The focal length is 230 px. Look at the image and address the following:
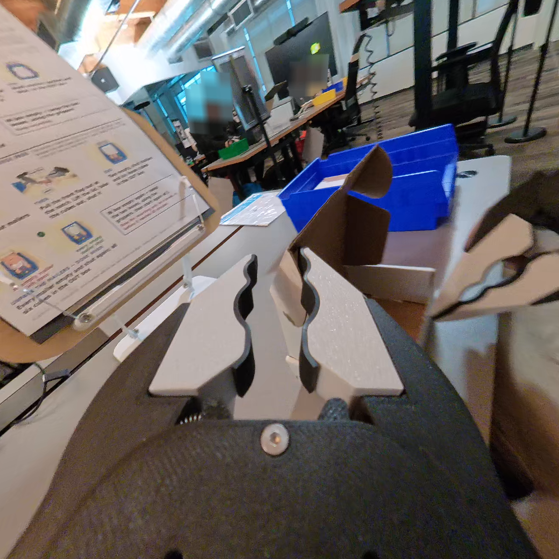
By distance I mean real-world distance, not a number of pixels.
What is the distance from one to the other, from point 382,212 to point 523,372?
0.236 metres

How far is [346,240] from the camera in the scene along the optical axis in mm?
268

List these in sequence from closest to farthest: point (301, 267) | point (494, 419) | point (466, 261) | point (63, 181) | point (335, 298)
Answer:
point (335, 298), point (301, 267), point (466, 261), point (494, 419), point (63, 181)

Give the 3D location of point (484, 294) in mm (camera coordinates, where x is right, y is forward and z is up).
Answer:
(171, 196, -12)

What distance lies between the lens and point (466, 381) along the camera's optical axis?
21.3 centimetres

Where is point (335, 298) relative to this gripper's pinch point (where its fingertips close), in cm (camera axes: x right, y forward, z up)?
(2.3, -5.6, -2.2)

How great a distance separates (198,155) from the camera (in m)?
4.115

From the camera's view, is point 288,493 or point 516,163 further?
point 516,163

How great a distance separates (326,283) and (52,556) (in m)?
0.099

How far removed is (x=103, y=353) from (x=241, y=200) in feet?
8.316

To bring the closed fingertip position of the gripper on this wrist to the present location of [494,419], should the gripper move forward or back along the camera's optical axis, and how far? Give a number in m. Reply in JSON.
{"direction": "forward", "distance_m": 0.122}

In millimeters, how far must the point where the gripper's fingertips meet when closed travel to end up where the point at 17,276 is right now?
302

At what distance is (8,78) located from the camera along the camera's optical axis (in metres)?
0.305

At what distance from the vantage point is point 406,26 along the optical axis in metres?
4.920

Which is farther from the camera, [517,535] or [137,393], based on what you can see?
[137,393]

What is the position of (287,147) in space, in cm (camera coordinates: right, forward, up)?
(11.5, 337.1, 190.2)

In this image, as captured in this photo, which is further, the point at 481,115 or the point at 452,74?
the point at 452,74

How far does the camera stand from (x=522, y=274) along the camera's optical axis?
0.182 meters

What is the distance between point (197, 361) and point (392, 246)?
15.48 inches

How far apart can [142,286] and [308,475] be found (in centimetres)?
34.2

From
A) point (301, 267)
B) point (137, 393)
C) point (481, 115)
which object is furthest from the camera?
point (481, 115)

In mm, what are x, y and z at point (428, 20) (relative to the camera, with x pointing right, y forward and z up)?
(735, 1160, 1281)

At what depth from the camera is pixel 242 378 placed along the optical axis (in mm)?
72

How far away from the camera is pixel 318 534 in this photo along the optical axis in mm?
39

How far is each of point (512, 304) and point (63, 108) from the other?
55.9cm

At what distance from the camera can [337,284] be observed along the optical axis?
105 mm

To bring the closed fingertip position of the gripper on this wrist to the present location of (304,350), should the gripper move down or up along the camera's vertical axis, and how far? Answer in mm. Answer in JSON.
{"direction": "down", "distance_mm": 37}
